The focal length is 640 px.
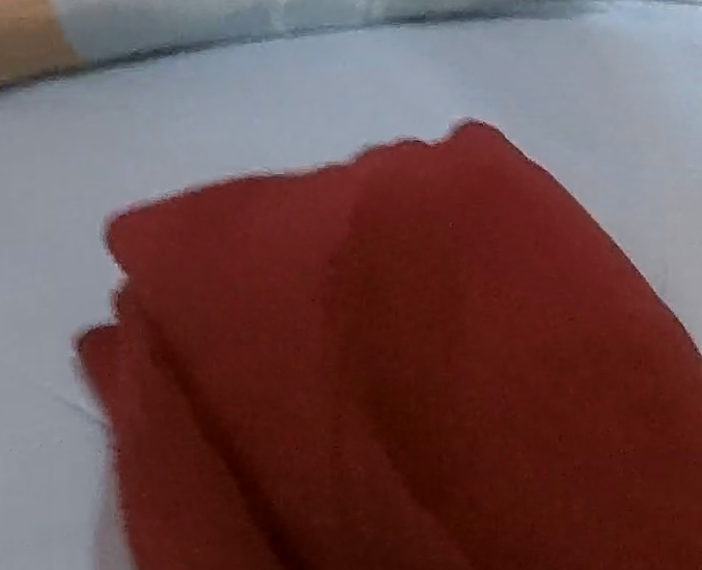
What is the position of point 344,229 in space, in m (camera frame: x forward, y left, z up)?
(0.215, 0.002, 0.019)

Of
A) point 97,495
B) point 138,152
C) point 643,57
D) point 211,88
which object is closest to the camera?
point 97,495

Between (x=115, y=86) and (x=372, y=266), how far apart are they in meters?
0.407

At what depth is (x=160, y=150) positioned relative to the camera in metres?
0.417

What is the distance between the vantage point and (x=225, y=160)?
403 millimetres

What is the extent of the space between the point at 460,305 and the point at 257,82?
1.201ft

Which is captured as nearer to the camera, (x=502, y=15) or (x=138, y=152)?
(x=138, y=152)

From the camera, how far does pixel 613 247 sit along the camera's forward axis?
0.232 m

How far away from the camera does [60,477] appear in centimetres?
22.0

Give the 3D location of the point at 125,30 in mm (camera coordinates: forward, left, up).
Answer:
(535, 189, 243)

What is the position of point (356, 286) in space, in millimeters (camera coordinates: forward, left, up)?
(194, -2, 0)

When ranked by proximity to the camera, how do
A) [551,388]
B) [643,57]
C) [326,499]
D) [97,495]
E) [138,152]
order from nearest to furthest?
1. [326,499]
2. [551,388]
3. [97,495]
4. [138,152]
5. [643,57]

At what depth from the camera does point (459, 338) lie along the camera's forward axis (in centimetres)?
18.5

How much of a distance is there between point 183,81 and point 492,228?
0.376m

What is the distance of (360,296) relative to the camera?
191 millimetres

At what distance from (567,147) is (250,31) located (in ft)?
1.027

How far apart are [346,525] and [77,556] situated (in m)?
0.113

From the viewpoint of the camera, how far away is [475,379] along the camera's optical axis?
17.6cm

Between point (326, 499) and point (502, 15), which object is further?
point (502, 15)

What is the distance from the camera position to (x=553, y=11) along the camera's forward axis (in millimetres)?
660

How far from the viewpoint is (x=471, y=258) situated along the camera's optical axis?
0.209 m

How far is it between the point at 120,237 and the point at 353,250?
0.282ft

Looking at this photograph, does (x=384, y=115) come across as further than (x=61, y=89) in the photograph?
No
